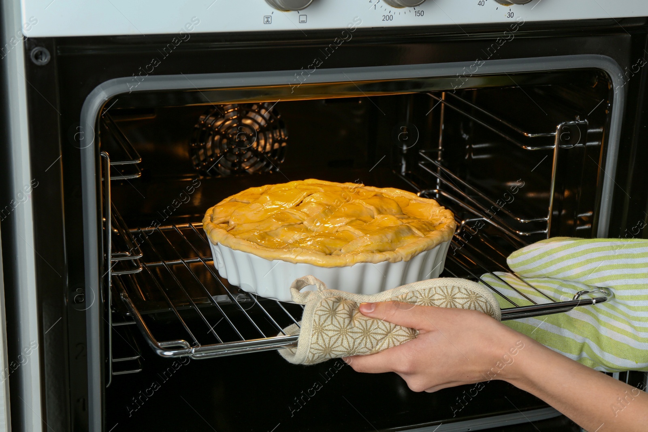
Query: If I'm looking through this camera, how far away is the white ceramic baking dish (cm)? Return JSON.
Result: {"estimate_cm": 106.1}
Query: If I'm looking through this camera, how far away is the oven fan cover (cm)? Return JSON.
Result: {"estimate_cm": 130.9}
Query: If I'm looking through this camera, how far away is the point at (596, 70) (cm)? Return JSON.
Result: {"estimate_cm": 104.7}
